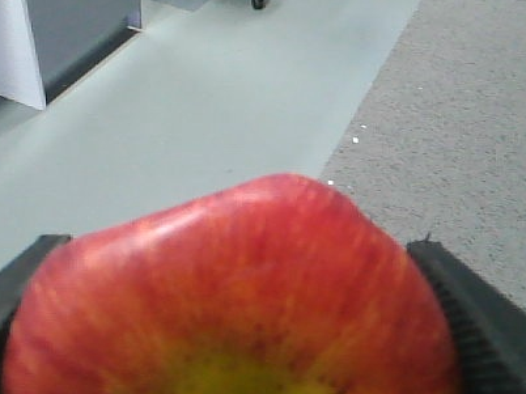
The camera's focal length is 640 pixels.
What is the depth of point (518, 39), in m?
1.01
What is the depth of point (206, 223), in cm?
9.0
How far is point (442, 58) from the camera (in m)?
0.97
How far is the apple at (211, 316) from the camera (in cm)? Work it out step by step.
True size ≈ 6.0 cm
Endpoints: (15, 316), (442, 316)
Size in the image = 442 − 15 = 427 px
Distance = focal length × true size ÷ size in the image = 640 × 6.0 ÷ 427 = 9.0 cm
